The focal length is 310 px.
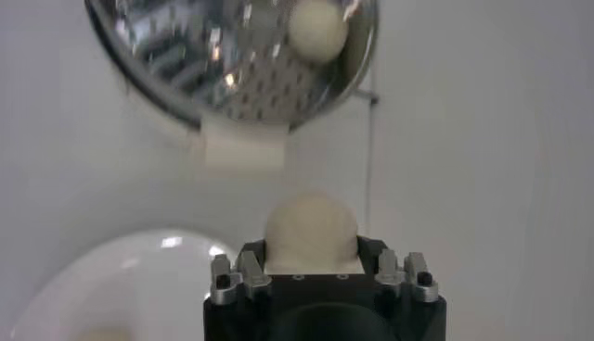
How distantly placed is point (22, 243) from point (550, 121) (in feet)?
3.739

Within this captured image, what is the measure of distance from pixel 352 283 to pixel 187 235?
1.119ft

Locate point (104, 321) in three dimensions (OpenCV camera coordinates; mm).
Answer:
(-252, 188, 391)

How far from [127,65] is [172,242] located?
0.243 m

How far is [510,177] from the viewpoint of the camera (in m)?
0.748

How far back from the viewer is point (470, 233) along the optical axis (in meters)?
0.674

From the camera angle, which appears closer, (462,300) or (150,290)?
(150,290)

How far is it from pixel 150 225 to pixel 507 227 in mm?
771

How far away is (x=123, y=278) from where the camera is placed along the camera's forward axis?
1.322ft

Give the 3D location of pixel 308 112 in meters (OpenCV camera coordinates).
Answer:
(0.010, -0.073, 0.349)

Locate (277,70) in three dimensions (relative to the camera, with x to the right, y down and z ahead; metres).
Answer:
(-0.027, -0.126, 0.365)

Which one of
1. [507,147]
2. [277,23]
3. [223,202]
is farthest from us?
[507,147]

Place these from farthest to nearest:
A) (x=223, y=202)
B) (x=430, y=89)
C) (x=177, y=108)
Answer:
(x=430, y=89) → (x=223, y=202) → (x=177, y=108)

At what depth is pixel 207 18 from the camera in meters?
0.332

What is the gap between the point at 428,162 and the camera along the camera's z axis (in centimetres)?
63.8

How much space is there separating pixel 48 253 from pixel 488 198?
0.821 m

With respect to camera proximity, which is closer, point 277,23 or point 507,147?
point 277,23

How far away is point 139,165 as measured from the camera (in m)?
0.426

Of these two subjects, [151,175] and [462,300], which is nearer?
[151,175]

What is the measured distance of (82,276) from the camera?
38.0cm

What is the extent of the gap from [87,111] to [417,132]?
22.50 inches

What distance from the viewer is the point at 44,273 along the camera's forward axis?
372 millimetres

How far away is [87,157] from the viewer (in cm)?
39.9
